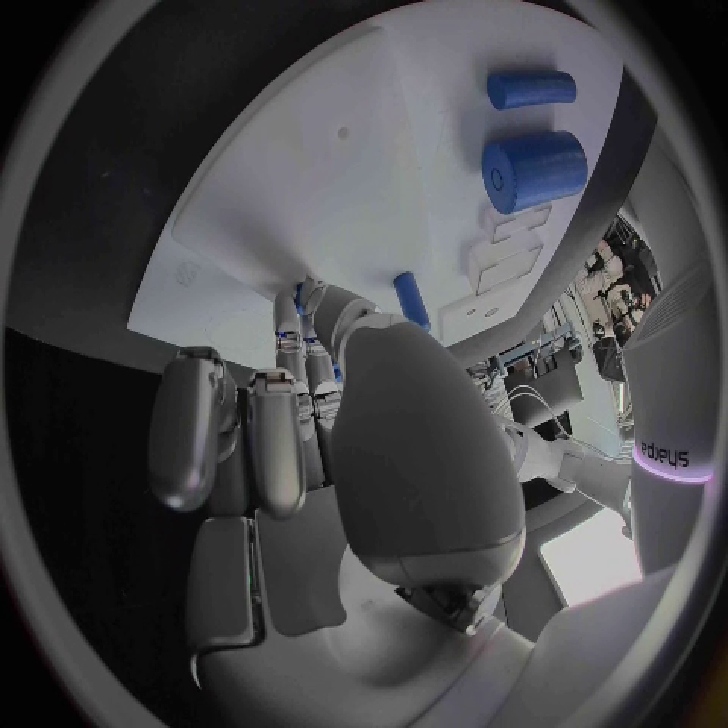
which farther the spot at column 516, row 200 vs the spot at column 213, row 285: The spot at column 213, row 285
real distance the spot at column 213, row 285 to the spot at column 486, row 229: 0.21 m
dist the spot at column 443, row 313 to the spot at column 516, row 217: 0.13 m
